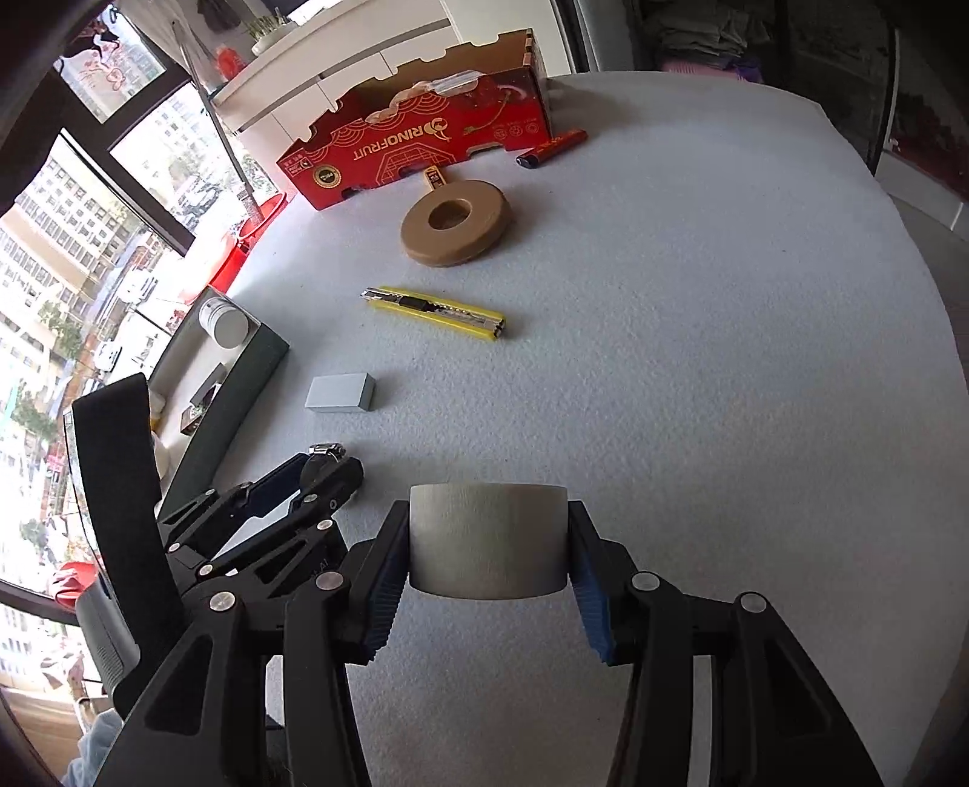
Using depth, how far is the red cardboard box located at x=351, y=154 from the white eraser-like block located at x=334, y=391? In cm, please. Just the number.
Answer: 27
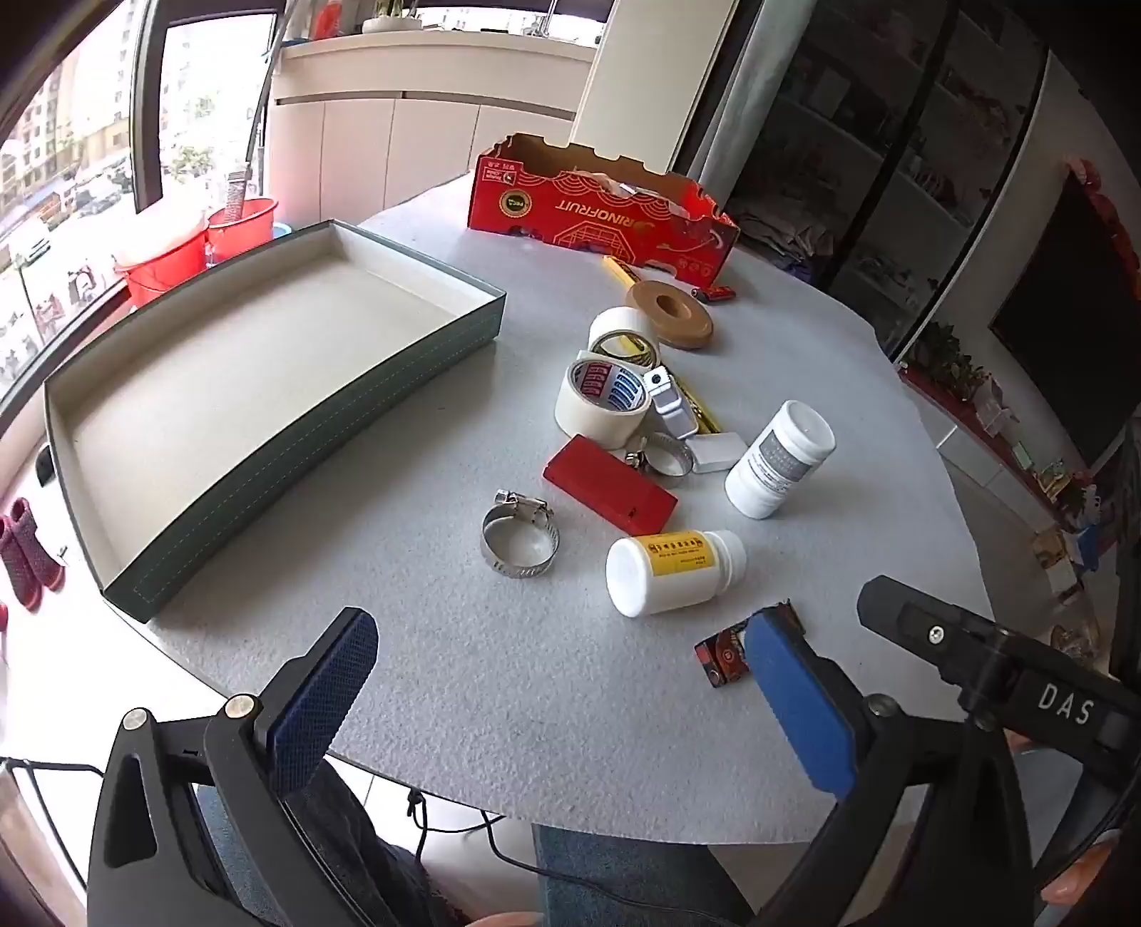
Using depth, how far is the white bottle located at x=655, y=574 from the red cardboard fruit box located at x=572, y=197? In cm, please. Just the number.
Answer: 40
